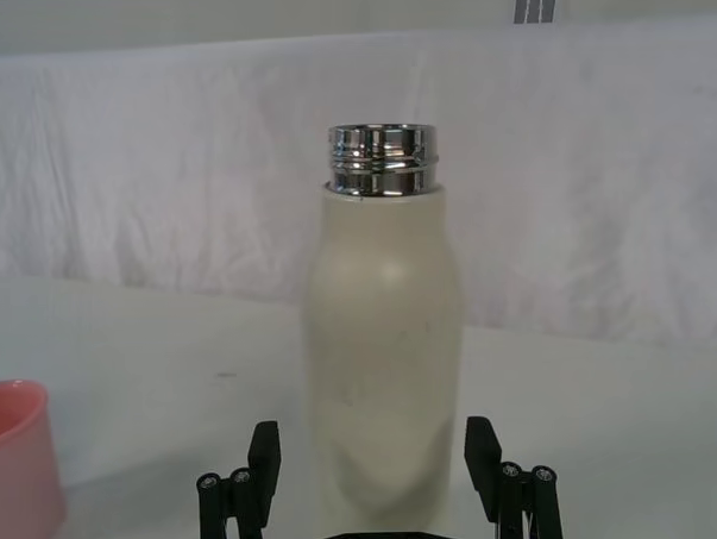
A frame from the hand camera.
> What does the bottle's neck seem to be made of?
Shiny metal
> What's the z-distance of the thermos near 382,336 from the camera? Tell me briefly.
The thermos near 382,336 sits about 14.5 centimeters away.
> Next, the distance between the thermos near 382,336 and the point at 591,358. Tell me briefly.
Looks like 37.0 centimeters.
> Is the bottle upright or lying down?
The bottle is standing upright.
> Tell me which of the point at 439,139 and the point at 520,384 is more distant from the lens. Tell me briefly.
The point at 439,139 is more distant.
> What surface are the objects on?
They are on a plain white tabletop.
